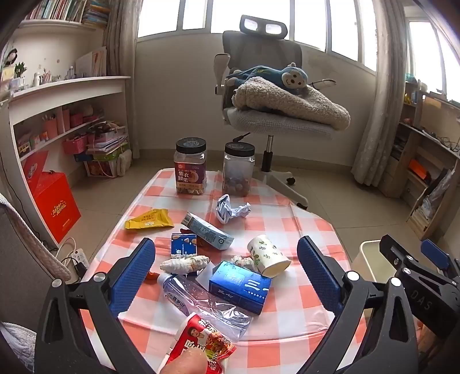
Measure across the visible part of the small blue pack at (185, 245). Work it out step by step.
Physical size ≈ 5.6 cm
Opposite edges: (170, 245), (196, 245)
Size in pixels = 196 - 170 = 26 px
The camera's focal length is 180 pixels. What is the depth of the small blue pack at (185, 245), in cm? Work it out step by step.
Depth = focal length * physical size / size in pixels = 180 * 5.6 / 26 = 38.8 cm
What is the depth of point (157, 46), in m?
0.97
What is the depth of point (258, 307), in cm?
25.7
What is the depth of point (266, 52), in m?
0.86
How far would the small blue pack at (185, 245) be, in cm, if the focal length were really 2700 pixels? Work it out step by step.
Depth = focal length * physical size / size in pixels = 2700 * 5.6 / 26 = 581.5 cm
